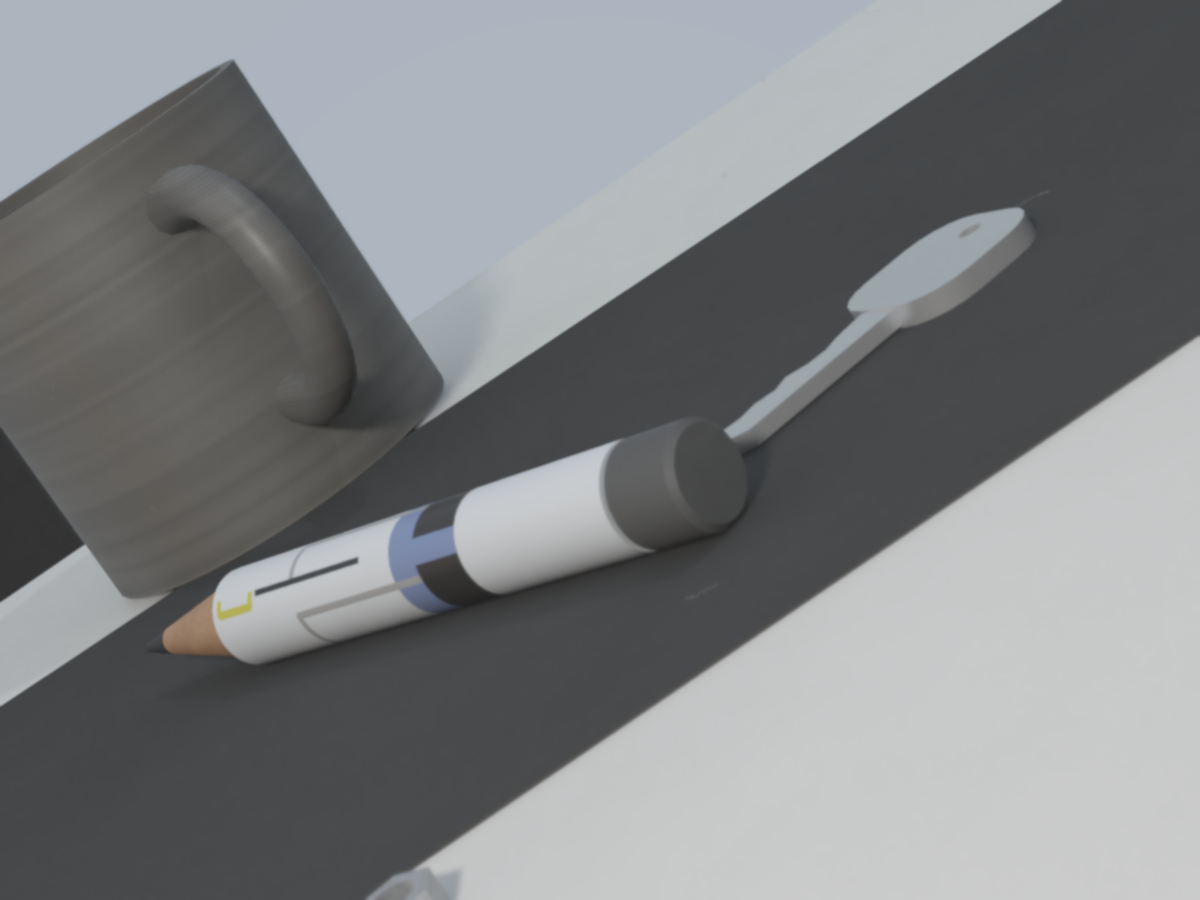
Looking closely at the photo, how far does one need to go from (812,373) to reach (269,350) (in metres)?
0.15

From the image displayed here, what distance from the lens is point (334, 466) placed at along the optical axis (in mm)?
484

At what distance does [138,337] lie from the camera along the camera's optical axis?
47.1cm

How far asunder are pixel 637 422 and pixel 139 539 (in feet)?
0.42

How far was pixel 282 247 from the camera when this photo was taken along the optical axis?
0.44 meters

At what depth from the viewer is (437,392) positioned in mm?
509

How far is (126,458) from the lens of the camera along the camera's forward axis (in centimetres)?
47.9

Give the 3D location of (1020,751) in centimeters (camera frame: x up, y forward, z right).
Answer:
(-2.8, 23.3, 3.9)

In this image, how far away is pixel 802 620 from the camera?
0.29 metres

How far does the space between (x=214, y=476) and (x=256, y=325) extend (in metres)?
0.03

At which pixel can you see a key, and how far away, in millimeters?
[897,305], 367 millimeters

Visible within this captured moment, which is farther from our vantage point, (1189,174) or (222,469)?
(222,469)

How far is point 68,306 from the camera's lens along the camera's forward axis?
0.47 metres

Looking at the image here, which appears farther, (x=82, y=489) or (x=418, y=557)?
(x=82, y=489)

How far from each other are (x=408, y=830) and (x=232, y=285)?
0.20 metres

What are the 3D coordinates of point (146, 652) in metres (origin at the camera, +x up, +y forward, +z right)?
(-0.037, 0.458, -0.083)

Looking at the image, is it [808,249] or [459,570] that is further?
[808,249]

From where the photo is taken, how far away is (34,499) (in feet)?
6.92
